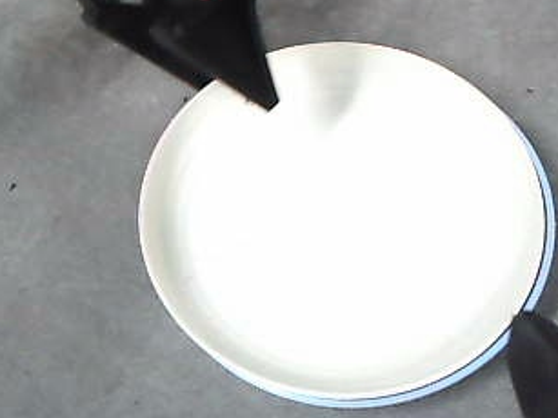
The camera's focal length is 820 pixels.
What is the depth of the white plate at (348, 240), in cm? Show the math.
Actual size: about 19.9 cm
Opposite edges: (212, 358), (478, 92)
Apparent size = sqrt((478 - 212)^2 + (358 - 92)^2) = 376 px
Depth = focal length * actual size / apparent size = 820 * 19.9 / 376 = 43.4 cm
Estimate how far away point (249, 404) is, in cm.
40.4
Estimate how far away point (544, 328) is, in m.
0.11
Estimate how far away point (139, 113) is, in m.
0.52
